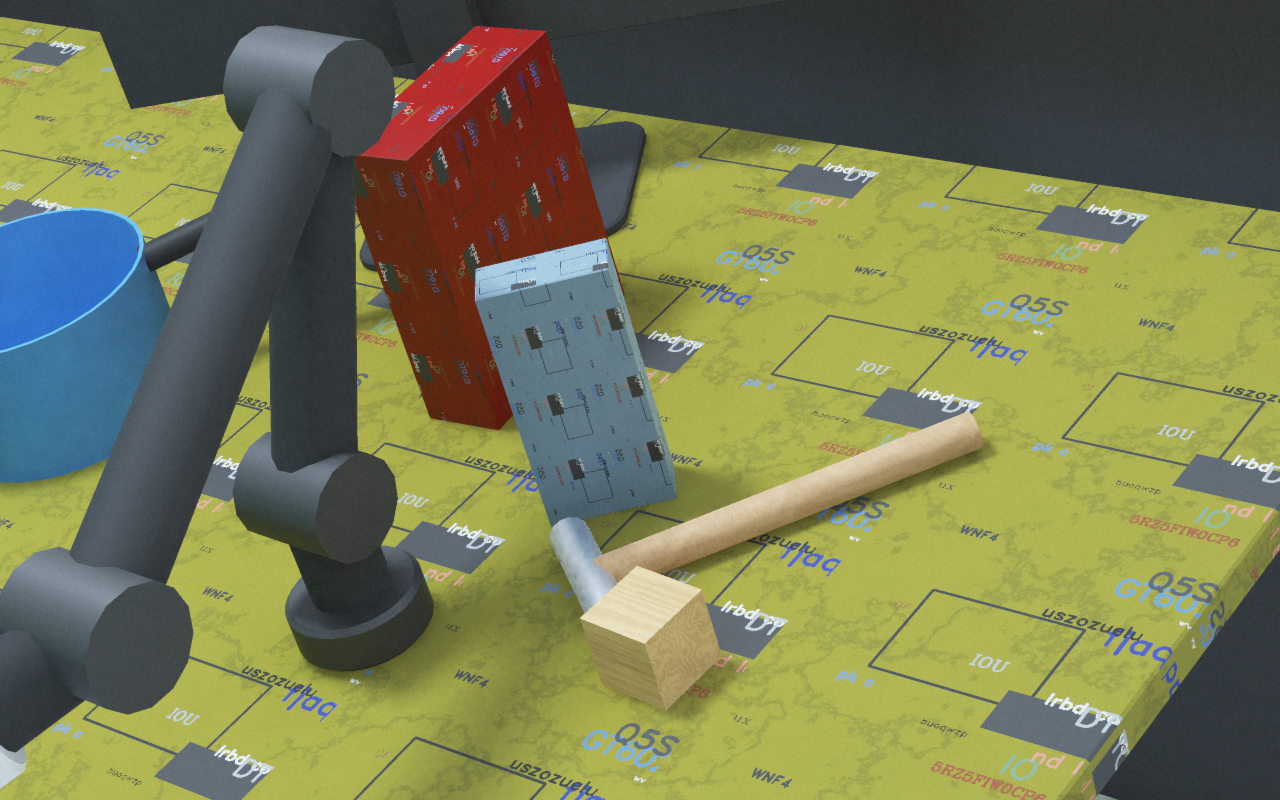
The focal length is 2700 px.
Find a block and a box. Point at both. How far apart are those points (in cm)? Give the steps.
Block: pixel (651, 637), depth: about 159.2 cm
Box: pixel (576, 381), depth: about 173.3 cm
Offset across the image: about 15.9 cm
Depth offset = 173.3 - 159.2 = 14.1 cm
Total distance = sqrt(offset across the image^2 + depth offset^2) = sqrt(15.9^2 + 14.1^2) = 21.3 cm
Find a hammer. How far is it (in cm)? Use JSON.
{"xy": [757, 510], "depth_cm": 171.9}
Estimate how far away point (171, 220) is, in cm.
229.0
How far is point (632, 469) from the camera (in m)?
1.774
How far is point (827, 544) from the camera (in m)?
1.710
